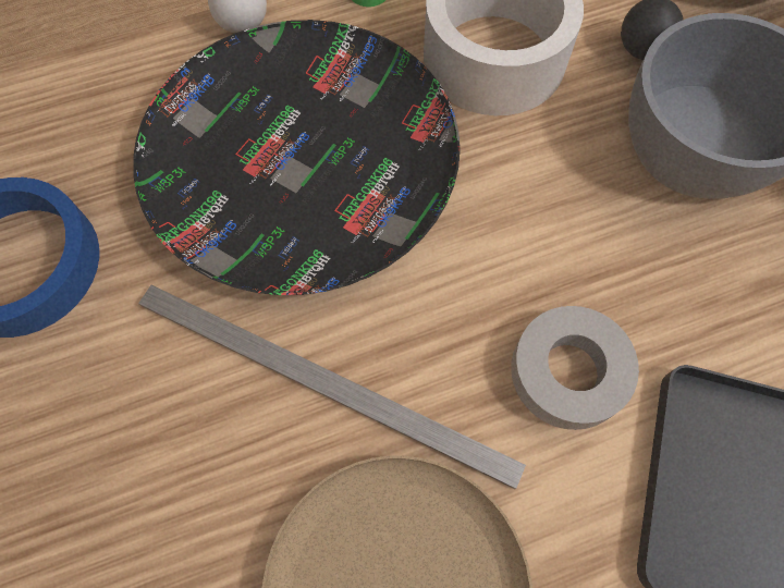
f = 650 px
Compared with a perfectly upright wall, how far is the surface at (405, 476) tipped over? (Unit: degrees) 61
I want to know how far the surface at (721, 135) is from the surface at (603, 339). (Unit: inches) 7
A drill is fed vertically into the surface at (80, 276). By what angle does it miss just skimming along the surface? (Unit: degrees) 0
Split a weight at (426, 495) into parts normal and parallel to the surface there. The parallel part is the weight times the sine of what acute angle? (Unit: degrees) 0
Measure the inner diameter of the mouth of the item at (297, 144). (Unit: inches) 8
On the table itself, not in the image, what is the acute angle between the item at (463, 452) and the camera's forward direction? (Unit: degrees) 63
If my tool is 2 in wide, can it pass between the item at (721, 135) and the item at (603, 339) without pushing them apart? Yes
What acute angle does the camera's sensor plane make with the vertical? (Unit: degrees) 68
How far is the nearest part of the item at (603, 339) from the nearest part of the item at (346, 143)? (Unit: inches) 3
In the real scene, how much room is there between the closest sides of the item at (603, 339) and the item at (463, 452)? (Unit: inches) 1
